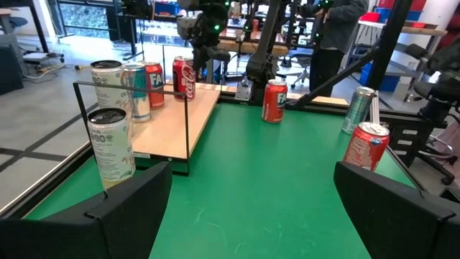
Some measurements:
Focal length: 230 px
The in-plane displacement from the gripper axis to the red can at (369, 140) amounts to 0.25 metres to the right and 0.11 metres down.
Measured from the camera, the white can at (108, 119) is 0.35 metres away.
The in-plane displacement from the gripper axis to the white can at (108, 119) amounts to 0.20 metres to the left and 0.05 metres down.
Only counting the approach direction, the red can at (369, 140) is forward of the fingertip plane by 0.31 metres.
